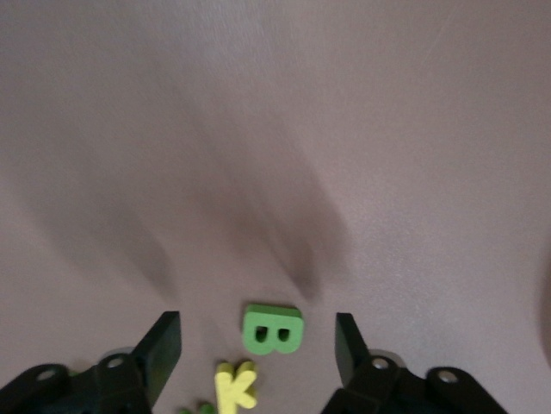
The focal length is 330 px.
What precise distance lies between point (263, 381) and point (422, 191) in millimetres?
137

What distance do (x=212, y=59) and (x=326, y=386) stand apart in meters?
0.18

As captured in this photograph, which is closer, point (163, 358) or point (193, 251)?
point (163, 358)

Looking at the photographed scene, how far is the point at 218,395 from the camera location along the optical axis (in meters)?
0.18

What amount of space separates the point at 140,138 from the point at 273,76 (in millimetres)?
72

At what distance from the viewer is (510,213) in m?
0.17

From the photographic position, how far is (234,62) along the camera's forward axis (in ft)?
0.52

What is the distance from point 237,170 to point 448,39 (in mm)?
117

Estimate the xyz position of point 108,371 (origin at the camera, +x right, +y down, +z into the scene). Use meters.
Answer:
(-0.054, 0.051, 0.106)

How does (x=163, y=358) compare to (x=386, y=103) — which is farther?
(x=386, y=103)

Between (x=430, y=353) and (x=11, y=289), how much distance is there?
23.4 centimetres

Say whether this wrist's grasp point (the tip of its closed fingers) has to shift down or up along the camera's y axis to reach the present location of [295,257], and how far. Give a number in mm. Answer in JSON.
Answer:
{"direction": "up", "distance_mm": 38}

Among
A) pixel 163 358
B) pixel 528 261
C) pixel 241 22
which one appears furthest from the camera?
pixel 528 261

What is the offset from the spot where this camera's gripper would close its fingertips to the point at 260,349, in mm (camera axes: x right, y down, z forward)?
(1, 12, 13)

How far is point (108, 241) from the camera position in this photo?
0.17 metres

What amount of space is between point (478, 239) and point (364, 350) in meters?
0.10

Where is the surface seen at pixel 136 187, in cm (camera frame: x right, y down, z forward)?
(-7.2, -1.2, 16.9)

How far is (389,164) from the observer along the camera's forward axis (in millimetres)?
165

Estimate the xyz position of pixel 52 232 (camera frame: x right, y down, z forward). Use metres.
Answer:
(-0.119, 0.011, 0.174)

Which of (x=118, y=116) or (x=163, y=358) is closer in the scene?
(x=163, y=358)

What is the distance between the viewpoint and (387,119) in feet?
0.53

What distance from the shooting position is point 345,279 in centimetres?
17.7

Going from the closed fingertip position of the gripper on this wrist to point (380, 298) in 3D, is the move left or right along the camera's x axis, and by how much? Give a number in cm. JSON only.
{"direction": "right", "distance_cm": 6.5}

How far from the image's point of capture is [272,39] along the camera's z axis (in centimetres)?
15.5

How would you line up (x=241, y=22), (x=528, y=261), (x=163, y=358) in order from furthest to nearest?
(x=528, y=261) > (x=241, y=22) > (x=163, y=358)

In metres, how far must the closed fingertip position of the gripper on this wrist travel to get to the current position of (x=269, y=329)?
0.01

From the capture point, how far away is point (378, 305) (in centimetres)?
18.0
